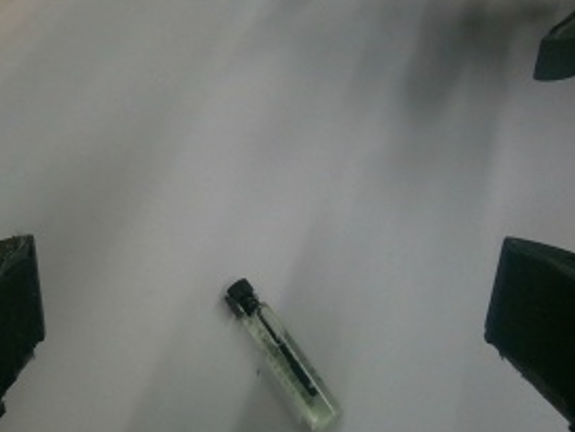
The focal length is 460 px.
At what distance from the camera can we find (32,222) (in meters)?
0.16

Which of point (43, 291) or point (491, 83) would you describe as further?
point (491, 83)

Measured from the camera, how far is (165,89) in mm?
205

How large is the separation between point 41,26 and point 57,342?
0.16 m

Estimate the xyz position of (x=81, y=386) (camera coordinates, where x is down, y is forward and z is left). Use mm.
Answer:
(54, 135, 64)

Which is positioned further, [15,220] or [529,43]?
[529,43]

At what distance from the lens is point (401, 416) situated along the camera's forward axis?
0.499 ft

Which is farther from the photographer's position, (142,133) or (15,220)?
(142,133)

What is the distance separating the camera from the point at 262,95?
21.3 centimetres

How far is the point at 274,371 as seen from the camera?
0.15 meters

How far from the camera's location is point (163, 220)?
0.558 feet

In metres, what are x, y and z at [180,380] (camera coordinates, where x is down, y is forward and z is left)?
(0.053, 0.142, 0.034)

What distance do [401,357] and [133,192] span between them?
0.12 metres

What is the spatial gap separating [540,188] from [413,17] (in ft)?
0.38

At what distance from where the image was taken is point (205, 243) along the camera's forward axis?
0.554ft

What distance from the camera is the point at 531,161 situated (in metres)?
0.22

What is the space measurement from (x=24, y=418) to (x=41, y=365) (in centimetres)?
1.6
